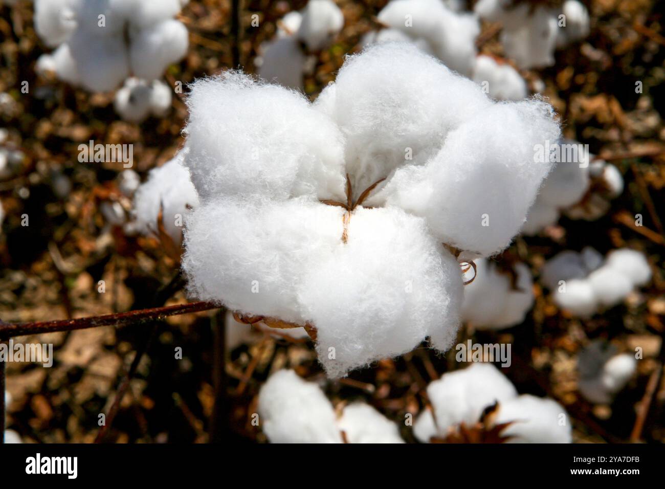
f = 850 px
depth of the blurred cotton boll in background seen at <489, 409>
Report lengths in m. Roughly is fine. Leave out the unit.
0.36

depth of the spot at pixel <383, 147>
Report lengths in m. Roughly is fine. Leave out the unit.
0.25

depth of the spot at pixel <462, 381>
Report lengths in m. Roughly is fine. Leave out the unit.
0.41

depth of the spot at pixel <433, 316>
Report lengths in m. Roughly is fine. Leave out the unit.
0.23

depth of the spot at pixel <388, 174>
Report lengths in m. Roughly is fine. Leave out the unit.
0.25

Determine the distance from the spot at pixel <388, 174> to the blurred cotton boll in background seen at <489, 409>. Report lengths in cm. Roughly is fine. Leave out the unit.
15

